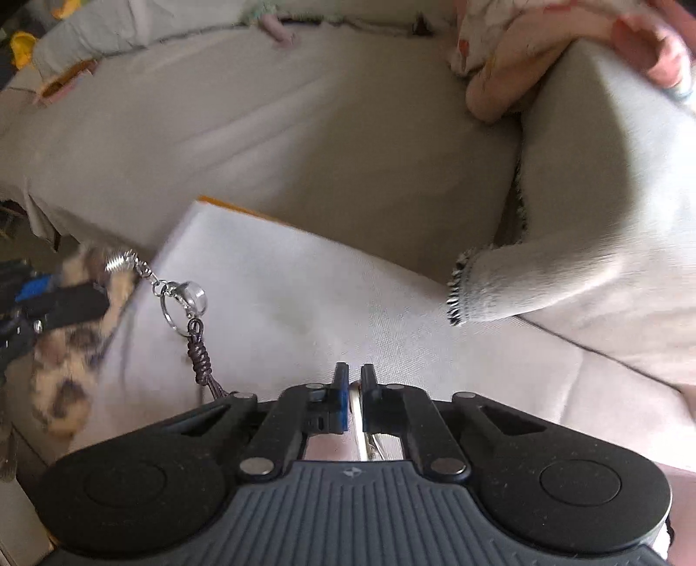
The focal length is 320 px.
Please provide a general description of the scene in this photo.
The photo shows a piece of furniture, apparently a sofa, covered in pale grey fabric, with a pink patterned cloth lying at the upper right. A dark gripper occupies the bottom of the view. On the left, a metal ring with a dark braided cord hangs beside a furry item with dark spots.

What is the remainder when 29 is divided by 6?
The remainder when 29 is divided by 6 is 5.

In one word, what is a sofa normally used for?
Sitting

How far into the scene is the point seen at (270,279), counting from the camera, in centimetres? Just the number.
22.9

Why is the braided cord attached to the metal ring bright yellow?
It is dark brown, not yellow.

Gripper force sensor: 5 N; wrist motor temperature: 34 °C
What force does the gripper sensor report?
The gripper force sensor reports 5 N.

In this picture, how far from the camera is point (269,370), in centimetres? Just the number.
20.7

